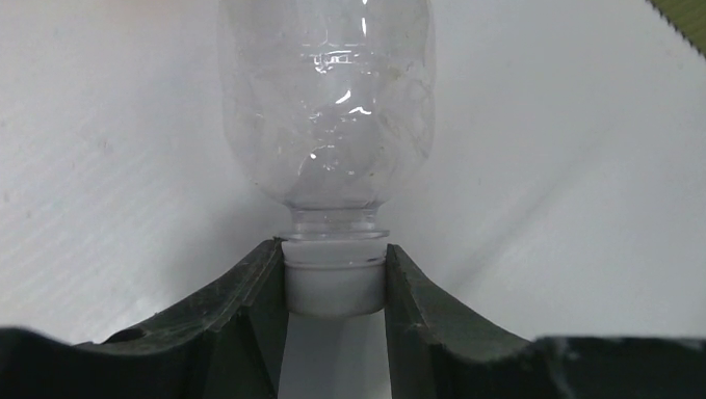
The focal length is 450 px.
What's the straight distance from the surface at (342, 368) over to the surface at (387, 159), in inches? 3 inches.
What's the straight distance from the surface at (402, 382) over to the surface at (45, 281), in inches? 5 inches.
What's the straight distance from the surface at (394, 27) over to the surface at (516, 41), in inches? 3 inches.
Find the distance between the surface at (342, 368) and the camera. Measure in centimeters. 16 centimeters.
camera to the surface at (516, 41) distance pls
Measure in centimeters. 19 centimeters.
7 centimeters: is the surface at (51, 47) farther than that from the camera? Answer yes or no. Yes.
